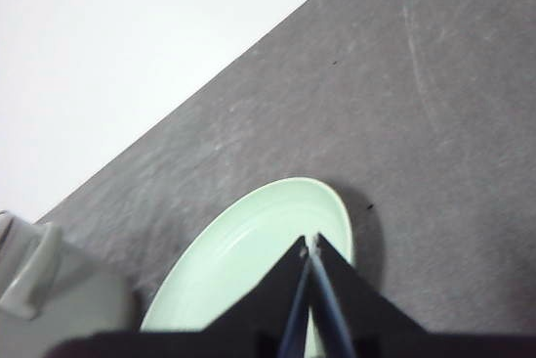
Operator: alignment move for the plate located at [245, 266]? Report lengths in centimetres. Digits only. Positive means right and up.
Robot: -5.2, -13.3
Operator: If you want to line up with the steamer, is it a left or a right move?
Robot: left
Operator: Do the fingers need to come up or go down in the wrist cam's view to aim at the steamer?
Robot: down
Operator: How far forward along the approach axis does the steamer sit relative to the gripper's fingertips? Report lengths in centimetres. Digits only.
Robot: 13.9
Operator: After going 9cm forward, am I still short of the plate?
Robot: yep
